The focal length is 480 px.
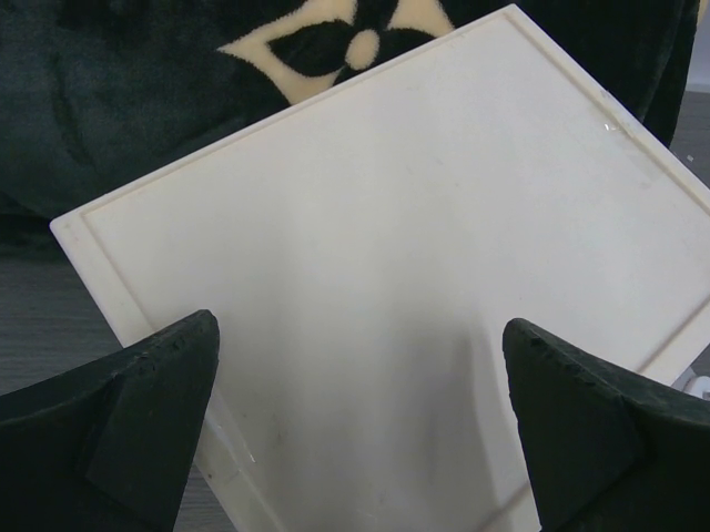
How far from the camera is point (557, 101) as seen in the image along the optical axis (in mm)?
216

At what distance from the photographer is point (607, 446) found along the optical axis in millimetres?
83

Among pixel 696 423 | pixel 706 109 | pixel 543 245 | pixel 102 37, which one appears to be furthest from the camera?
pixel 706 109

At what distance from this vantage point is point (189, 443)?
12.6cm

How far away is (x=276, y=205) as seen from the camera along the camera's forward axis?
0.601 ft

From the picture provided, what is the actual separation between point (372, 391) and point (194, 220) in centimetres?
9.0

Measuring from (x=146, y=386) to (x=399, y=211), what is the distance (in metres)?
0.114

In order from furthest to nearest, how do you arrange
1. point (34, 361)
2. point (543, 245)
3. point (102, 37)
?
point (34, 361), point (102, 37), point (543, 245)

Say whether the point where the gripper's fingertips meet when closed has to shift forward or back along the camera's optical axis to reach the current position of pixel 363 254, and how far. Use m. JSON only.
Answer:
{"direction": "forward", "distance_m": 0.028}

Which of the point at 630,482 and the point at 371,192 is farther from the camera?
the point at 371,192

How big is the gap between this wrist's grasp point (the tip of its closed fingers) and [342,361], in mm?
18

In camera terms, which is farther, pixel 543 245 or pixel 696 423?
pixel 543 245

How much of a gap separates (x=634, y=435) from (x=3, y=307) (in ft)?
1.424

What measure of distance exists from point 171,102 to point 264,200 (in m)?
0.140

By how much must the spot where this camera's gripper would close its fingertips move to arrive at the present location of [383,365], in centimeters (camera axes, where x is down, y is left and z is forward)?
(1.5, -0.9, 1.2)

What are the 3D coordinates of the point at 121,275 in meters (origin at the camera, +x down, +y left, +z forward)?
(0.003, 0.081, 0.167)

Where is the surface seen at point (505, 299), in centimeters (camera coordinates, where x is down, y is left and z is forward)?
(1.2, -5.5, 17.5)

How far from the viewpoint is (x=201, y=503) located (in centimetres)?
33.9

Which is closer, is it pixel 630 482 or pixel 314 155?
pixel 630 482

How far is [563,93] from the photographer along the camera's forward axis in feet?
0.718

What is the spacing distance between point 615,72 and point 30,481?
36.7cm

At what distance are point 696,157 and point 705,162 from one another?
11 mm

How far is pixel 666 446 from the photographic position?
0.220ft

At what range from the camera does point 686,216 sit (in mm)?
197

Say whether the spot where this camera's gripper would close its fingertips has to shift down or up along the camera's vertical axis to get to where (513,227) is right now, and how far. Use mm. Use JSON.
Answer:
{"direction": "up", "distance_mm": 34}

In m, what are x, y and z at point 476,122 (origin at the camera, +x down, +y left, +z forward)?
(-0.063, -0.053, 0.208)

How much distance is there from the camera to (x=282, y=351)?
0.160 metres
